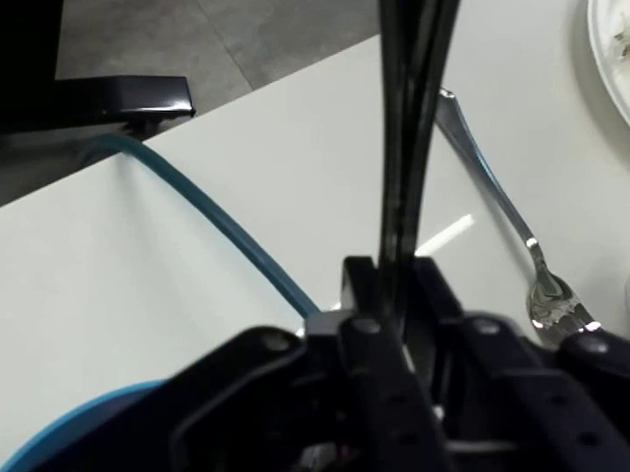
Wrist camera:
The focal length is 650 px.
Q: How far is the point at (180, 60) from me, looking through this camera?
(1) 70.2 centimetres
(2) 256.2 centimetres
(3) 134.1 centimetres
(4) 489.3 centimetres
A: 3
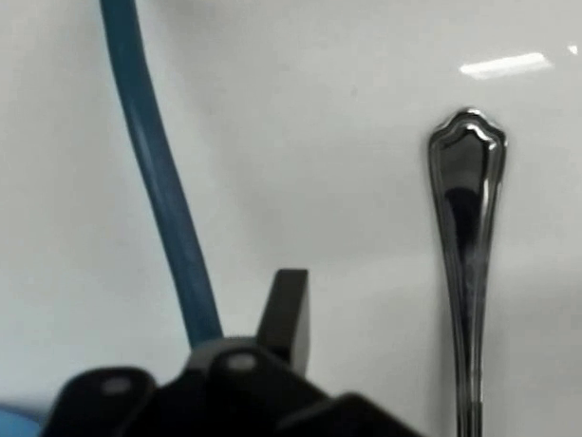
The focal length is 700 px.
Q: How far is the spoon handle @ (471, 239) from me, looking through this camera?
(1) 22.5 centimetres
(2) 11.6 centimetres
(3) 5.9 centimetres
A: 1
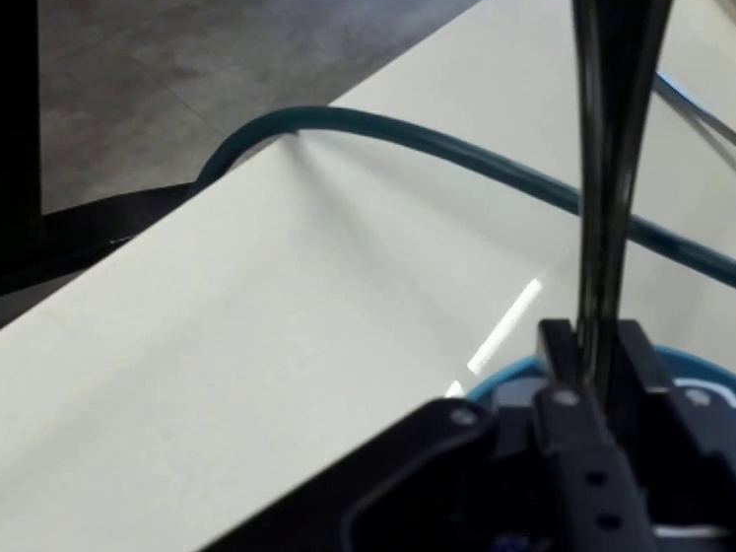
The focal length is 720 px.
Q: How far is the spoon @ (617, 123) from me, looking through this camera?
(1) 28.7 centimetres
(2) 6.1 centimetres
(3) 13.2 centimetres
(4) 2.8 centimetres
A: 3
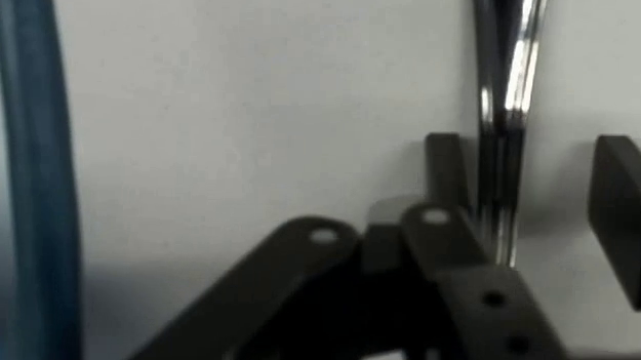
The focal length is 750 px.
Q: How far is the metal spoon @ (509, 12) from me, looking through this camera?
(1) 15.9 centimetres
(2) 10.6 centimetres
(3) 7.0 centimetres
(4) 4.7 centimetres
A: 1
